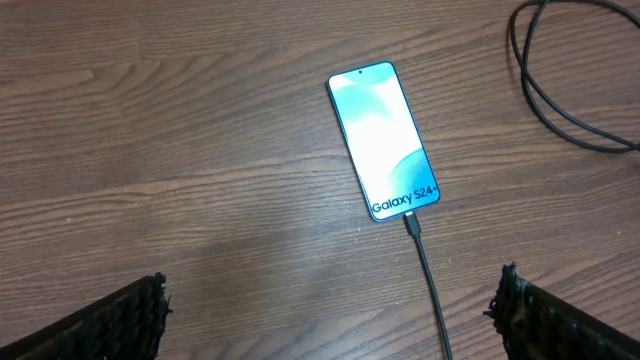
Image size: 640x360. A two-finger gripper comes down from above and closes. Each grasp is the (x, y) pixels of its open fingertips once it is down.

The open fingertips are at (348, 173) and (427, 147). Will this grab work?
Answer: Yes

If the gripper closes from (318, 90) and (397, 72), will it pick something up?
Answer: No

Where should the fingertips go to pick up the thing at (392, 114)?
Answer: [[345, 166], [425, 141]]

